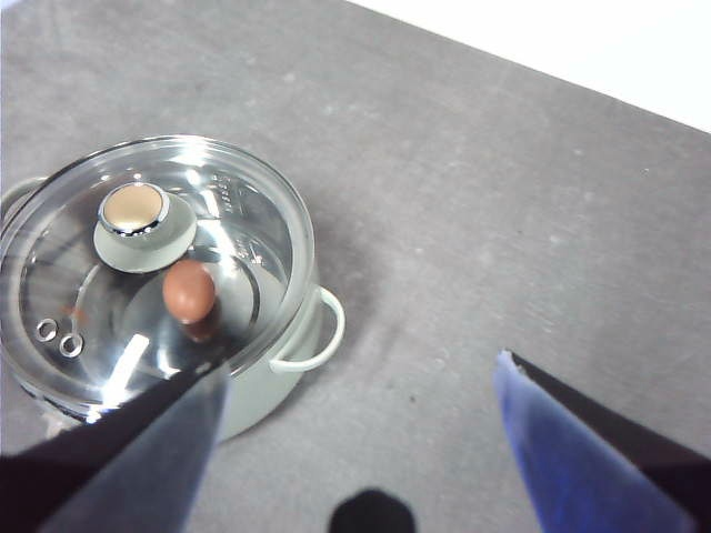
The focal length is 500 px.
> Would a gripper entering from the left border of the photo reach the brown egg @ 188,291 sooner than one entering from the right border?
yes
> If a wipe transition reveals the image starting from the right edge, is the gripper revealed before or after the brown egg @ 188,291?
before
